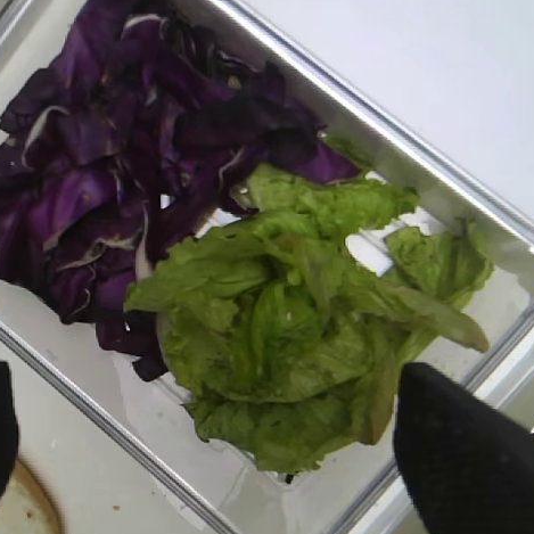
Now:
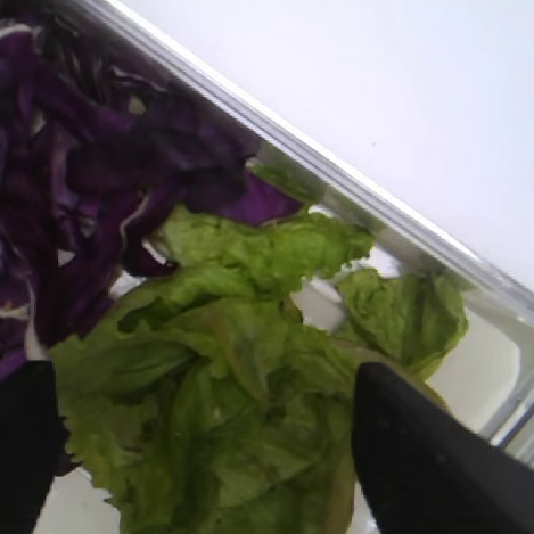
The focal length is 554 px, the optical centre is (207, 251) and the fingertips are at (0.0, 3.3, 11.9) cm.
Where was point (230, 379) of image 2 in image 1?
[303, 286]
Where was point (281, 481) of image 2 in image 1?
[335, 384]
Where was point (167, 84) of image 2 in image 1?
[264, 64]
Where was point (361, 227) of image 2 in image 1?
[410, 187]
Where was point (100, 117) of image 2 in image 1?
[208, 89]
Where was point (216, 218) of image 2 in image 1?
[291, 176]
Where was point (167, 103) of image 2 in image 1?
[262, 79]
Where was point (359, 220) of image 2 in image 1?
[409, 181]
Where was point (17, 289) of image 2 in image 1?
[125, 225]
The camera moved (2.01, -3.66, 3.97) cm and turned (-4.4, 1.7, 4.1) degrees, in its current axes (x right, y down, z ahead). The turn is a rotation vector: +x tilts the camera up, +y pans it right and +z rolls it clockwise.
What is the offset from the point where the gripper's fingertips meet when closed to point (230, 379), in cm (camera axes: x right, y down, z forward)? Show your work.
Same point in image 1: (303, 286)
Lens distortion: small
With the camera's turn undone = (303, 286) rotated by (4.4, -1.7, -4.1) degrees = (287, 237)
Disparity in y = 237 - 379 = -142 px
Pixels from centre = 237 - 251 = -14 px
Depth = (focal length · move down - pixels from centre · move ahead) / disparity = (554 · (-3.66) - (-14) · 3.97) / (-142) = (-2027.64 - (-55.58)) / (-142) = -1972.06 / (-142) = 13.9 cm
Right of the camera = (x - centre x) · depth / focal length = (230 - 207) · 13.9 / 554 = 0.6 cm
Down from the camera = (y - centre y) · depth / focal length = (379 - 251) · 13.9 / 554 = 3.2 cm
Offset = (right, down, depth) - fingertips = (0.6, 3.2, 13.9) - (0.0, 3.3, 11.9) = (0.6, -0.1, 2.0) cm
If I closed now, would that point be between the fingertips? no
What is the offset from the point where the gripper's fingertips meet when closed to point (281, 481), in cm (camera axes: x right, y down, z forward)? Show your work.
Same point in image 1: (335, 384)
Lens distortion: small
With the camera's turn undone = (335, 384) rotated by (4.4, -1.7, -4.1) degrees = (324, 330)
Disparity in y = 330 - 481 = -151 px
Pixels from centre = 330 - 251 = 79 px
Depth = (focal length · move down - pixels from centre · move ahead) / disparity = (554 · (-3.66) - 79 · 3.97) / (-151) = (-2027.64 - 313.63) / (-151) = -2341.27 / (-151) = 15.5 cm
Right of the camera = (x - centre x) · depth / focal length = (281 - 207) · 15.5 / 554 = 2.1 cm
Down from the camera = (y - centre y) · depth / focal length = (481 - 251) · 15.5 / 554 = 6.4 cm
Offset = (right, down, depth) - fingertips = (2.1, 6.4, 15.5) - (0.0, 3.3, 11.9) = (2.1, 3.1, 3.6) cm
If I closed now, would that point be between the fingertips? no
